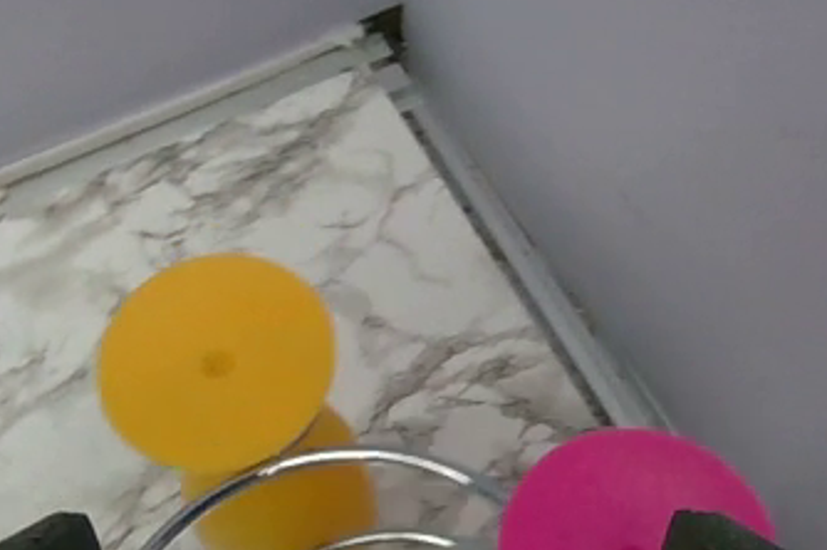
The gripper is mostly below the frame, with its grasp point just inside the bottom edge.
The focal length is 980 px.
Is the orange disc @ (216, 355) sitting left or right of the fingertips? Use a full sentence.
To bring the tool in line with the orange disc @ (216, 355), nudge it left.
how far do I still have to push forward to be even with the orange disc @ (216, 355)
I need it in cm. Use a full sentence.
The remaining forward travel before the fingers are even with the orange disc @ (216, 355) is 12.8 centimetres.
